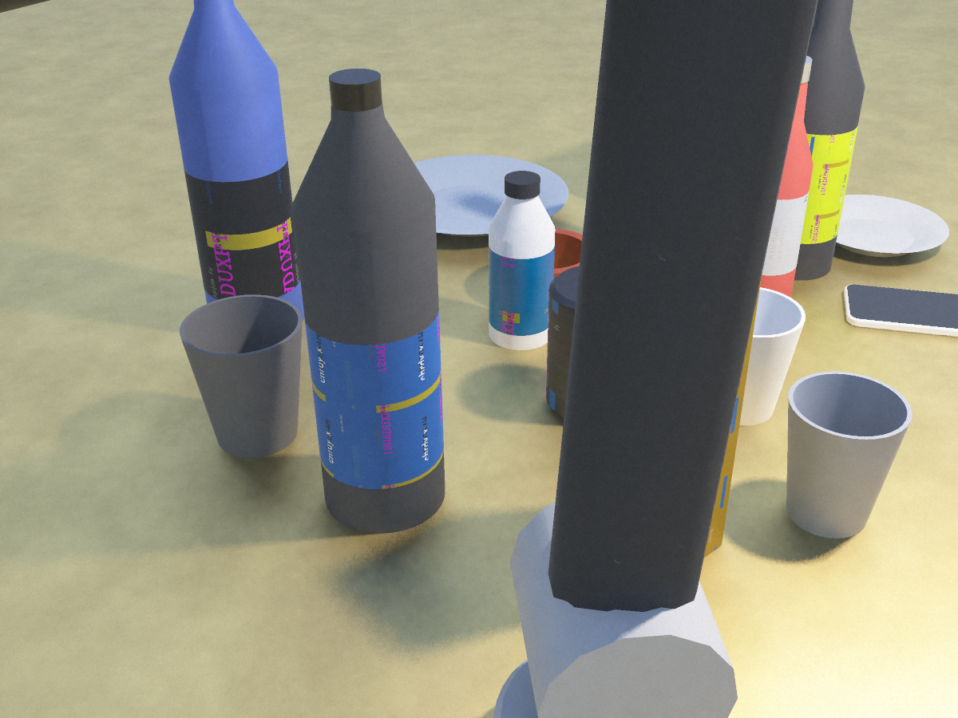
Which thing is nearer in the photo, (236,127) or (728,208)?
(728,208)

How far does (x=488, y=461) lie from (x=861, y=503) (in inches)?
10.56

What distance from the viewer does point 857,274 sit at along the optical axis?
1.066m

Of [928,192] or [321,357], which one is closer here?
[321,357]

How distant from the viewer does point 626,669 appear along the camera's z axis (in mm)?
479

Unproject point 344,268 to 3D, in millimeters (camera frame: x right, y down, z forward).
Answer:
(-80, -54, 640)

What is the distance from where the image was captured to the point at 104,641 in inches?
26.34

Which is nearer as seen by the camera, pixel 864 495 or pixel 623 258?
pixel 623 258

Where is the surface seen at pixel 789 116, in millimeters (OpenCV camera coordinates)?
(109, -85, 375)

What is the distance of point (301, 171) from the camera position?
1.305 metres

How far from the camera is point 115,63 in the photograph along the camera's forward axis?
1681 millimetres

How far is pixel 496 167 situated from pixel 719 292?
0.894 metres

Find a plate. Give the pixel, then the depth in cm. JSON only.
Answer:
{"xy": [888, 226], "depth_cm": 114.8}

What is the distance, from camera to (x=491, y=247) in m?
0.918

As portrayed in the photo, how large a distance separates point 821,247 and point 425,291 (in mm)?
524

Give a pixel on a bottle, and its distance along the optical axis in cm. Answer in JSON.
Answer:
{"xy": [371, 316], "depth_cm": 65.7}

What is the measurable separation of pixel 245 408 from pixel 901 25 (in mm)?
1482

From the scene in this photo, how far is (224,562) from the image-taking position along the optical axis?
0.728 metres

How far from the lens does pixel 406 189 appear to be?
636mm
